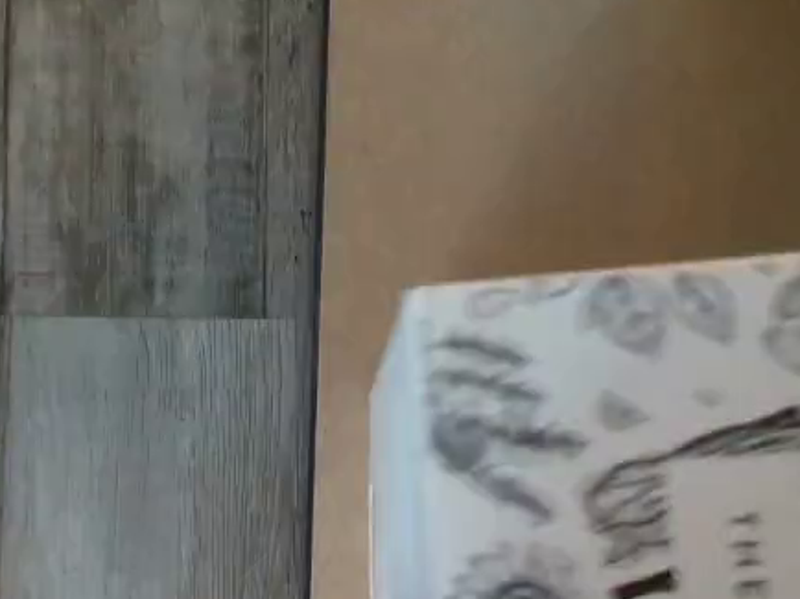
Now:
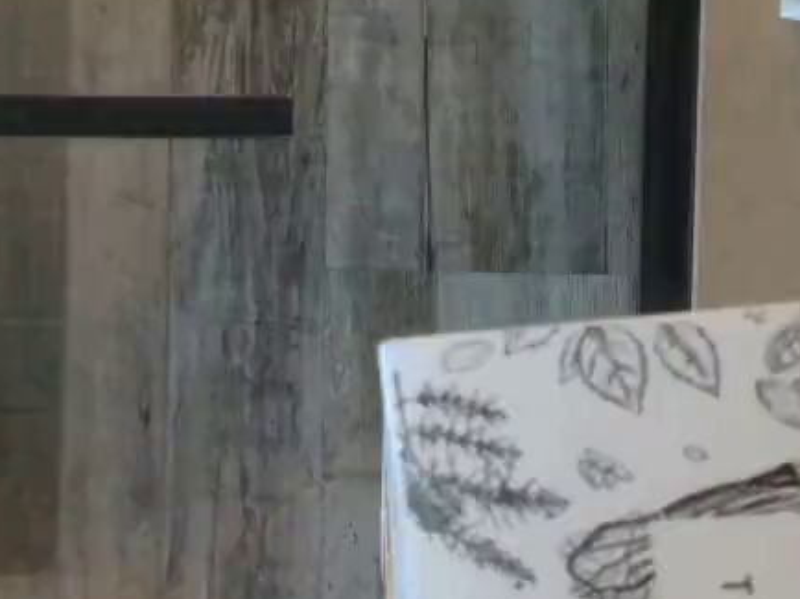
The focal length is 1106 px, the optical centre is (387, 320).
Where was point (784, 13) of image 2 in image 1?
out of view
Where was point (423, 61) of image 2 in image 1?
[2, 22]
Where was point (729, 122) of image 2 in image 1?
[368, 76]
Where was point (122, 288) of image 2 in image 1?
out of view
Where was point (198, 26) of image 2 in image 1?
out of view
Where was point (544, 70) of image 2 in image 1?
[179, 37]
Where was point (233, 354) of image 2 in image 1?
out of view
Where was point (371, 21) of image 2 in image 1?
out of view
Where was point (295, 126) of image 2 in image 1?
out of view
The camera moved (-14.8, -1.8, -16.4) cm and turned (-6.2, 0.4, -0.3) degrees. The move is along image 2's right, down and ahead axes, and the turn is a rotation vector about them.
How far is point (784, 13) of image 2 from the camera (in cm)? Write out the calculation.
Same point in image 1: out of view, so can't triangulate
Estimated depth ≈ 46.0 cm
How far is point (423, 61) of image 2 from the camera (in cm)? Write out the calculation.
Same point in image 1: (2, 22)
Lens distortion: small
Without the rotation = (2, 22) rotated by (6.2, -0.4, 0.3) degrees = (-19, -114)
Shift in x = -19 − 423 = -442 px
Pixels from centre = -19 − 387 = -406 px
Depth = (focal length × move right − pixels from centre × move ahead) ÷ shift = (1106 × (-14.8) − (-406) × (-16.4)) ÷ (-442) = (-16368.8 − 6658.4) ÷ (-442) = -23027.2 ÷ (-442) = 52.1 cm
